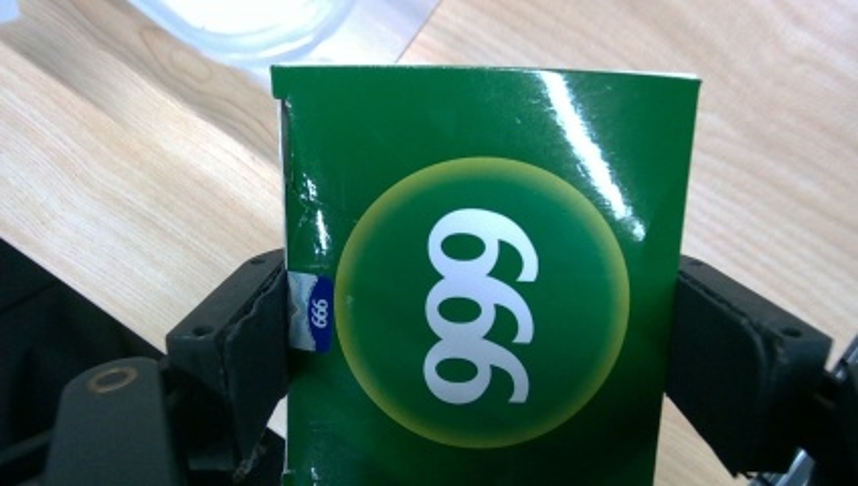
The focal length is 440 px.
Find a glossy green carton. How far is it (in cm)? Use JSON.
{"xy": [486, 183], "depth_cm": 7.7}
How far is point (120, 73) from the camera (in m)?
0.228
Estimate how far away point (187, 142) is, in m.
0.227
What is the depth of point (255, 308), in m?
0.073
